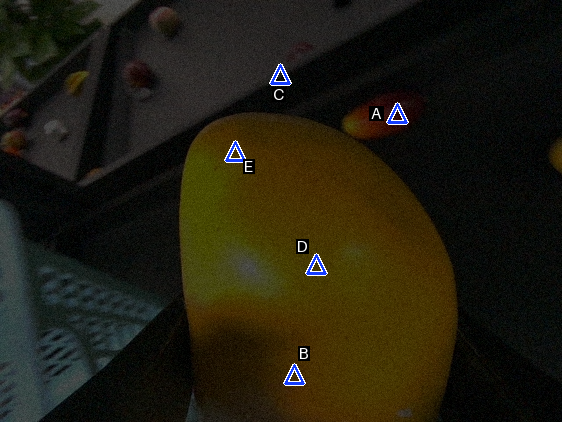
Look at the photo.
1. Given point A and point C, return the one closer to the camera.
That's point A.
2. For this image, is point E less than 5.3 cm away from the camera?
No
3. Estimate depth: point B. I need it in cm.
That's 6.5 cm.
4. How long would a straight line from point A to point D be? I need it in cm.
Approximately 50.9 cm.
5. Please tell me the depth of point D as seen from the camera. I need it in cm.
6.3 cm from the camera.
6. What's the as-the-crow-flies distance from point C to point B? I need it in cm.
Roughly 64.4 cm in a straight line.
